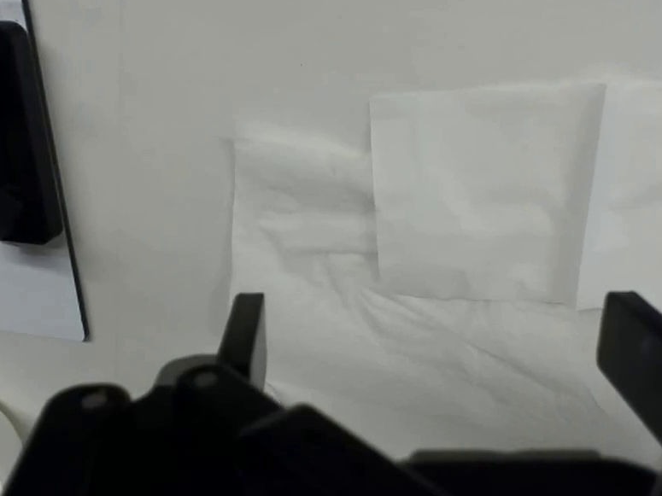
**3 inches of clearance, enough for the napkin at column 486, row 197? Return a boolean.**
False

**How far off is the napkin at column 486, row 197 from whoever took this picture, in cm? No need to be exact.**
About 35 centimetres.

